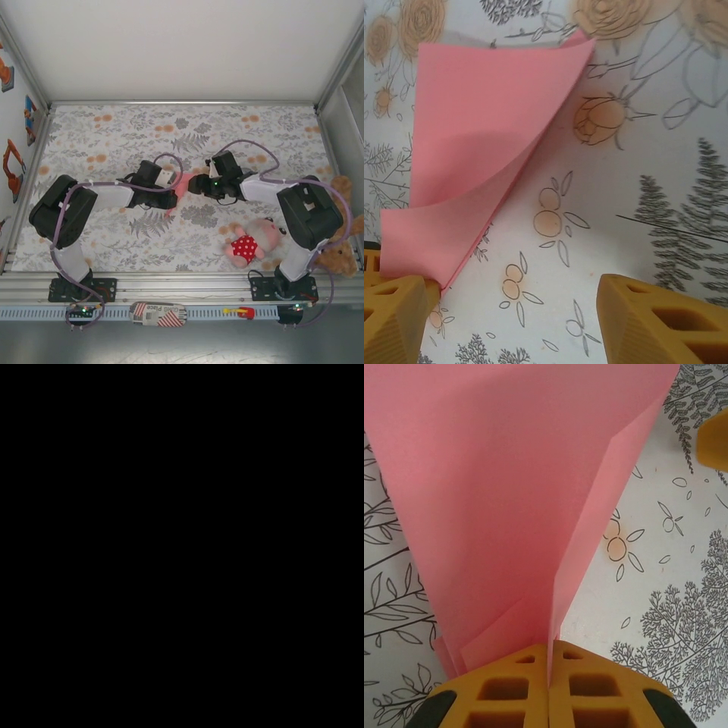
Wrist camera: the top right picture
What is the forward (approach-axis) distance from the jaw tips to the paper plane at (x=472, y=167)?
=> about 61 mm
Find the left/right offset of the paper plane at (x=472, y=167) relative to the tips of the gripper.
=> left by 19 mm
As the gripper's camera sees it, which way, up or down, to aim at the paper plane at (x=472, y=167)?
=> up
